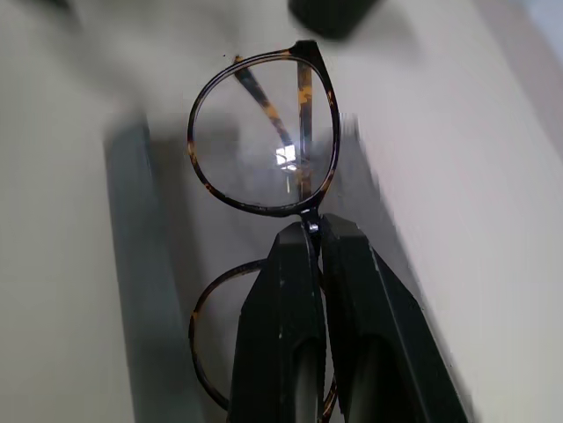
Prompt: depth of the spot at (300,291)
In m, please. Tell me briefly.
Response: The spot at (300,291) is at a depth of 0.066 m.

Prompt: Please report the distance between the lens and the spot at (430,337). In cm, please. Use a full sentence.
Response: Along the camera's viewing axis, the spot at (430,337) is 6.1 cm out.

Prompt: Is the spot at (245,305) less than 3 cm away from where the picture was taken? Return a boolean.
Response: False

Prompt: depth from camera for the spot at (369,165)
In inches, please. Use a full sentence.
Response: The spot at (369,165) has a depth from the camera of 8.4 in.

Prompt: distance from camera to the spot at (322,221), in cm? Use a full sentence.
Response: From where the picture was taken, the spot at (322,221) is about 9.5 cm away.

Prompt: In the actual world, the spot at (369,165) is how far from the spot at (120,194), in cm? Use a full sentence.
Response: The segment joining the spot at (369,165) and the spot at (120,194) has a length of 14.3 cm.

